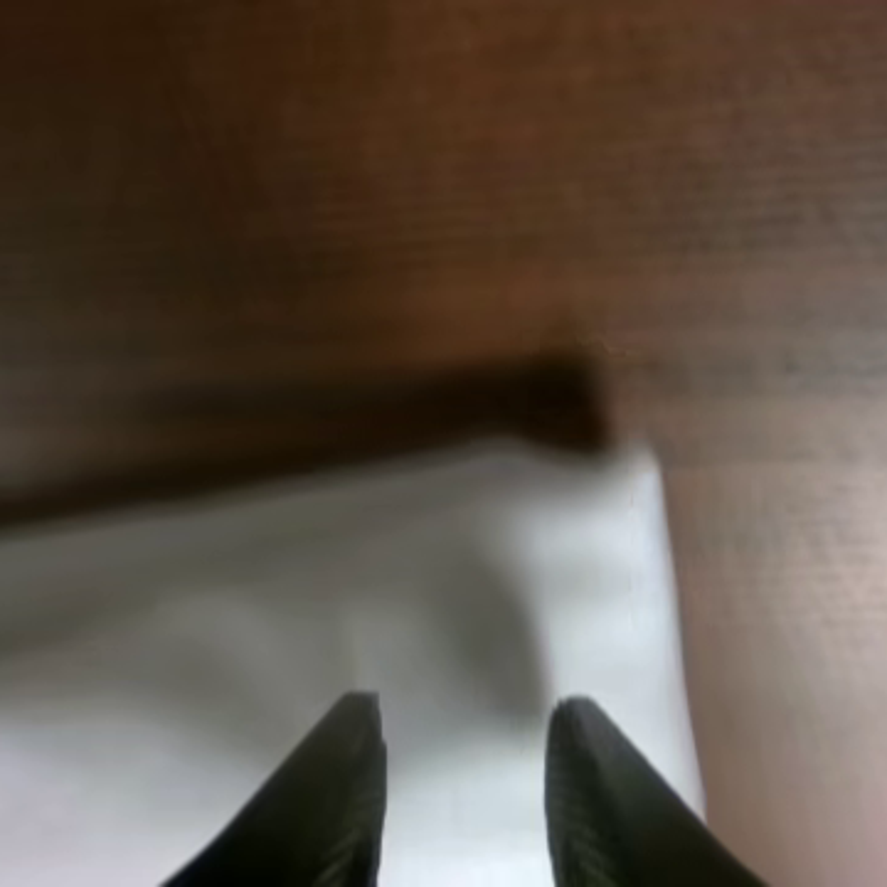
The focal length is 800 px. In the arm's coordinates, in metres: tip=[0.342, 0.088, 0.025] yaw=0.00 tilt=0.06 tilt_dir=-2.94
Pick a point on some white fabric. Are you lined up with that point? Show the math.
White fabric: at (3, 710)
Spot straight below the gripper: (477, 561)
Gap right in the image: about -0.089 m
Gap up in the image: about -0.038 m
Image right, in the arm's axes = (cos(yaw), sin(yaw)) = (cos(0.00), sin(0.00)) = (1.000, 0.000)
Image up, in the arm's axes = (-sin(yaw), cos(yaw)) = (0.000, 1.000)
Move = gap right * image right + gap up * image up = -0.089 * (1.000, 0.000) + (-0.038) * (0.000, 1.000) = (-0.089, -0.038) m
Target = tip + move = (0.342, 0.088) + (-0.089, -0.038) = (0.253, 0.050) m
Length of the move = sqrt((-0.089)^2 + (-0.038)^2) = 0.097 m
Lined up (within 0.02 m)? 0.097 >= 0.02, so no
